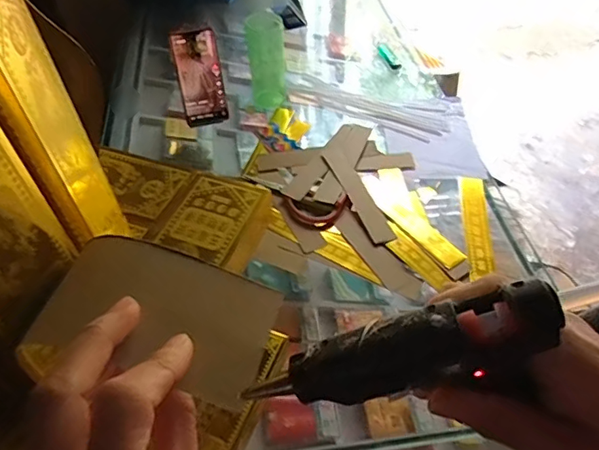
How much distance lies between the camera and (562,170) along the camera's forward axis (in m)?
2.080

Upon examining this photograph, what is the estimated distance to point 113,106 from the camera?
936mm

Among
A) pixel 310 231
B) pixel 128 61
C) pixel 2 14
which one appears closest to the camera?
pixel 2 14

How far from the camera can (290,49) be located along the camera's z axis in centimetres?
124.5

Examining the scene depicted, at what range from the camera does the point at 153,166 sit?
1.382 feet

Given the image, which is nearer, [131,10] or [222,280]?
[222,280]

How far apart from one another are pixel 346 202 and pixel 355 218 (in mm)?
28

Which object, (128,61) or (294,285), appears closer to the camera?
(294,285)

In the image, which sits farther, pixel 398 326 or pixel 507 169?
pixel 507 169

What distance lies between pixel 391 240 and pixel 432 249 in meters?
0.057

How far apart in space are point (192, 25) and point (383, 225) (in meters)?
0.756

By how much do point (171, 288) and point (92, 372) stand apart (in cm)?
5.8

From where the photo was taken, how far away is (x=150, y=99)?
3.248ft

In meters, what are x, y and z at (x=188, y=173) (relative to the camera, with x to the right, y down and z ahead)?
(-0.091, -0.042, 0.414)

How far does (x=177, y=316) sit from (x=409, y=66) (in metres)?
0.966

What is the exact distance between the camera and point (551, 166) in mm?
2094

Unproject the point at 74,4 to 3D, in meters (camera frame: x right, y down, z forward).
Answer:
(-0.535, -0.525, 1.173)

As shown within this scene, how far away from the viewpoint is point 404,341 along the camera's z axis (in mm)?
187

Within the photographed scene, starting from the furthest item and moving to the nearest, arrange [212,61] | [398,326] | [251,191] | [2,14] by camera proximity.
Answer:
[212,61] → [251,191] → [2,14] → [398,326]

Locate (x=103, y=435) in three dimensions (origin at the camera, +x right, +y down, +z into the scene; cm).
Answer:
(-6.6, 7.0, 17.1)

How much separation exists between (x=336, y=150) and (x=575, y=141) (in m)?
1.852

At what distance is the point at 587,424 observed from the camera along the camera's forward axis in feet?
0.686

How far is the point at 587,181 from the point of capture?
80.26 inches
